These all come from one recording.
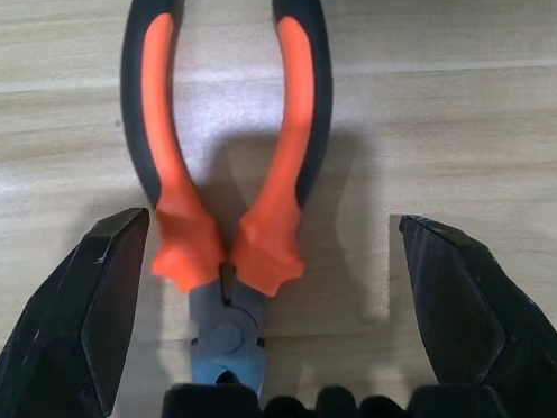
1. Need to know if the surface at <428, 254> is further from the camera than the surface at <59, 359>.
yes
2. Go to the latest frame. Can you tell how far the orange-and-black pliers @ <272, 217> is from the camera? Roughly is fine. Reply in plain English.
The depth is 13 cm.
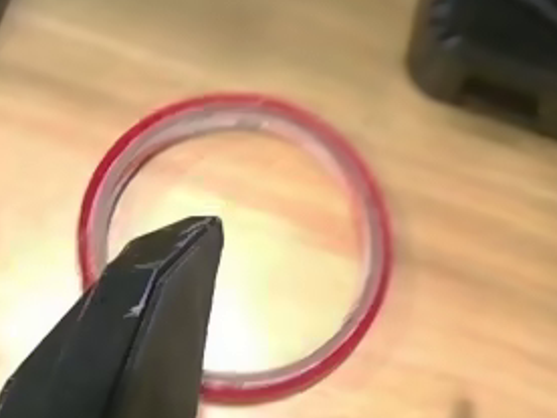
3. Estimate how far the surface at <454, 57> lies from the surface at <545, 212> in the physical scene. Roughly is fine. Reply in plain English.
approx 7 cm
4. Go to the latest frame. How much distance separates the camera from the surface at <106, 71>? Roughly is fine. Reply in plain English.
Maybe 26 cm.
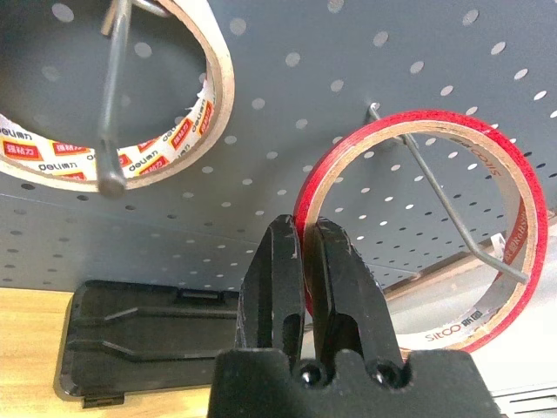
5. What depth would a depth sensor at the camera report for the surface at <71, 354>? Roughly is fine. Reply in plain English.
About 23 cm.
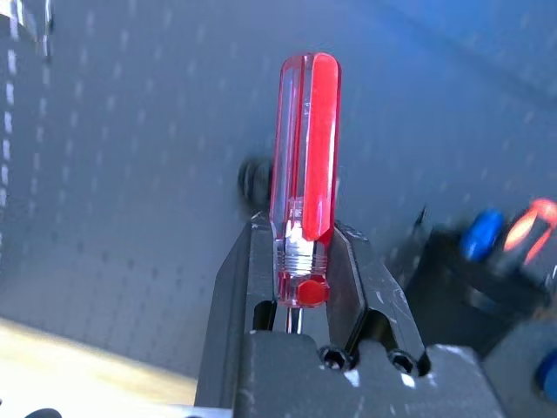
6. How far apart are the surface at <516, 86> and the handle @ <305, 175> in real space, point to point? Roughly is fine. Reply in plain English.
22 cm
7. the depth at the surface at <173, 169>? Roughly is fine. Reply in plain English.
Depth: 28 cm.
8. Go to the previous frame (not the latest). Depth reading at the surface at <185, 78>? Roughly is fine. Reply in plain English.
It's about 13 cm away.
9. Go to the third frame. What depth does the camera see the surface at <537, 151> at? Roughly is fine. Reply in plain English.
22 cm.
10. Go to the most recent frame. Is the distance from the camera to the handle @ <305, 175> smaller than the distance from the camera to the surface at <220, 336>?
no
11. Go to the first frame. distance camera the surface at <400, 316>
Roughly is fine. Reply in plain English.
Roughly 14 cm.
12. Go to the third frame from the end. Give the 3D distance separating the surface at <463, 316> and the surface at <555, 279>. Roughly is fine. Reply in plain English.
Estimated: 4 cm.
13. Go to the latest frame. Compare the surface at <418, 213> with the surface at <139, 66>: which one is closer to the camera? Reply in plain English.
It looks like the surface at <139, 66> is nearer.
